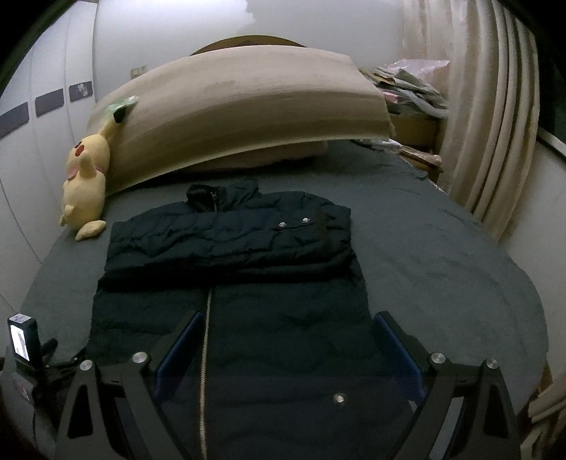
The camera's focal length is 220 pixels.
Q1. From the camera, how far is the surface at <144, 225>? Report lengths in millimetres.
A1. 388 millimetres or so.

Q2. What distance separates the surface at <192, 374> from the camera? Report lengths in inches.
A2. Its depth is about 8.5 inches.

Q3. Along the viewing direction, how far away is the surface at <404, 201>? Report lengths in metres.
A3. 0.551 metres or so.

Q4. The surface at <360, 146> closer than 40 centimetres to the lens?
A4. no

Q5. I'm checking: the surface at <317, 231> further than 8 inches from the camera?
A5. yes

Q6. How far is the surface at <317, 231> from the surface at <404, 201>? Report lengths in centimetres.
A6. Best guess: 36.3 centimetres.

